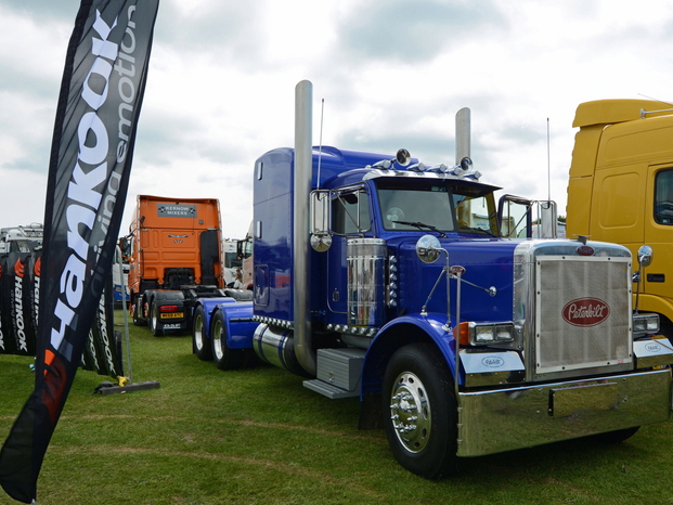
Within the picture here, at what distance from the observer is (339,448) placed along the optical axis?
4.81 m

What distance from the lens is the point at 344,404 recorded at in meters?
6.33

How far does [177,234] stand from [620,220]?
453 inches

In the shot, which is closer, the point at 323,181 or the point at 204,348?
the point at 323,181

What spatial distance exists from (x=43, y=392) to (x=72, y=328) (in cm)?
36

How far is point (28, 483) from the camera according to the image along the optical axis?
2.88m

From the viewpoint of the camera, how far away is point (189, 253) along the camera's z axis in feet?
49.8

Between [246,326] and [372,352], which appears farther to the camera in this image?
[246,326]

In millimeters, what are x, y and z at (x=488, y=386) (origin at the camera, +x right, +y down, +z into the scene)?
(1071, 945, 3946)

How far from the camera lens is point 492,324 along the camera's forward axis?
386 cm

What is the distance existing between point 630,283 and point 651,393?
0.86m

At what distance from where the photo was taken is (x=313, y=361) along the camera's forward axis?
19.4 feet

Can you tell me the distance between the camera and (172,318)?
507 inches

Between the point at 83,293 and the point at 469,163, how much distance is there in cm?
387

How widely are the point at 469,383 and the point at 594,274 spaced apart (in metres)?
1.33

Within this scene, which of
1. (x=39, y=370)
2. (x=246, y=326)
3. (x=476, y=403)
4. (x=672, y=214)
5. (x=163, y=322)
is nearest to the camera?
(x=39, y=370)

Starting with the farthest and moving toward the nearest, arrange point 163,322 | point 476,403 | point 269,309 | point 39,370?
point 163,322 > point 269,309 > point 476,403 > point 39,370

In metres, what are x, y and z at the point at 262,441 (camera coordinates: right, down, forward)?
(-0.65, 1.68, 5.01)

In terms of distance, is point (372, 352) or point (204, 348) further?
point (204, 348)

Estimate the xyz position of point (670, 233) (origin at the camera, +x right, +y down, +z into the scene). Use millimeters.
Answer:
(3431, -195, 5709)

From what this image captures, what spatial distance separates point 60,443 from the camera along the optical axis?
16.2 feet

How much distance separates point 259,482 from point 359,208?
2.60 metres

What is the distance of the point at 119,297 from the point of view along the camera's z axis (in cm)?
2111
